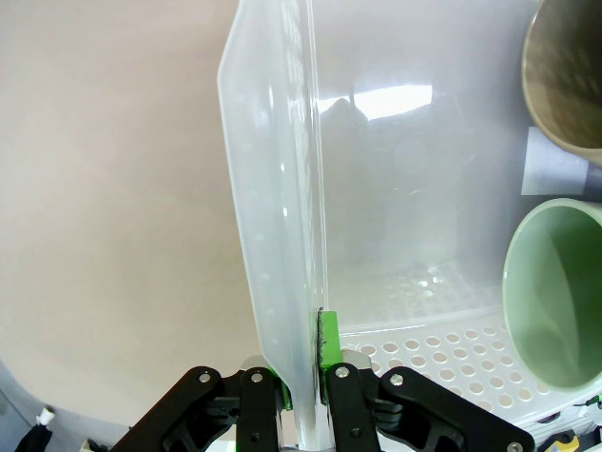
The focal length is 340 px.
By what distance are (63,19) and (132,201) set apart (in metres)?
0.120

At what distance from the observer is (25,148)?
17.2 centimetres

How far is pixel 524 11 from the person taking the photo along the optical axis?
135mm

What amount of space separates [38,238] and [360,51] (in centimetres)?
24.7

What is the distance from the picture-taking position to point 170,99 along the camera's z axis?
15.7 centimetres

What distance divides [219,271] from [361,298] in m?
0.092

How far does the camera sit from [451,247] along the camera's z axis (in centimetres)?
20.1

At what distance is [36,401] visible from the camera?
1.088ft

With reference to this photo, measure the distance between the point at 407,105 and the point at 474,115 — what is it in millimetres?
39

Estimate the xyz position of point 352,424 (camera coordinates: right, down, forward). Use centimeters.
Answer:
(1.3, 5.1, 7.7)

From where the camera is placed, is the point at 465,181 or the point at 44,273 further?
the point at 44,273

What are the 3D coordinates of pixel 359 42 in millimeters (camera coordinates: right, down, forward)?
(29, -91, 153)

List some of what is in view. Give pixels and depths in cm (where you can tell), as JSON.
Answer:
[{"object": "mint cup", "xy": [557, 291], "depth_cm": 18.4}, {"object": "tan cup", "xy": [572, 82]}]

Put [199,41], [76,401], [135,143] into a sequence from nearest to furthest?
[199,41] → [135,143] → [76,401]

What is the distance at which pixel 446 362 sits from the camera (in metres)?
0.193

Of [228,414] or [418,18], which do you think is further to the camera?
[418,18]

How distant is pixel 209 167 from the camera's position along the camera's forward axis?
172mm

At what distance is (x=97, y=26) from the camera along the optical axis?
0.139 m
